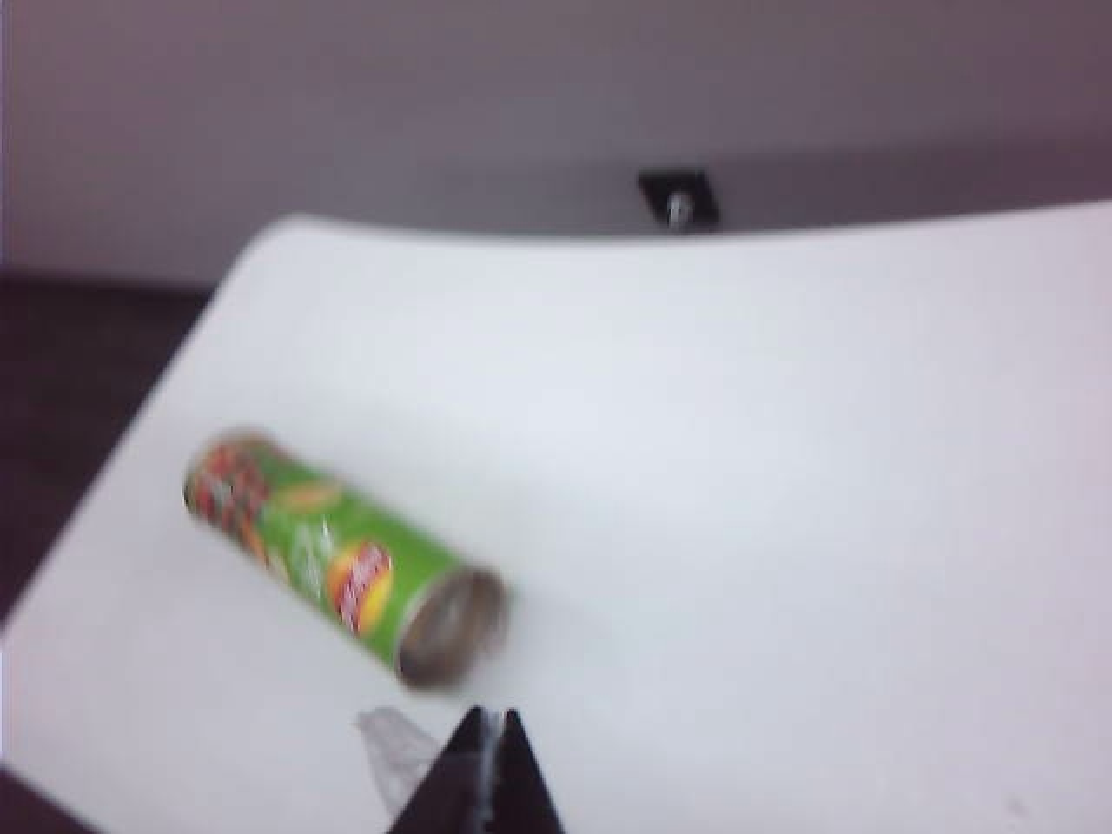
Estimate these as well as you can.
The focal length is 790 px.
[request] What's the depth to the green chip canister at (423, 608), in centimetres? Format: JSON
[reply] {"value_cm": 36.8}
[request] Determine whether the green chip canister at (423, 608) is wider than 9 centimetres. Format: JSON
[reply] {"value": false}
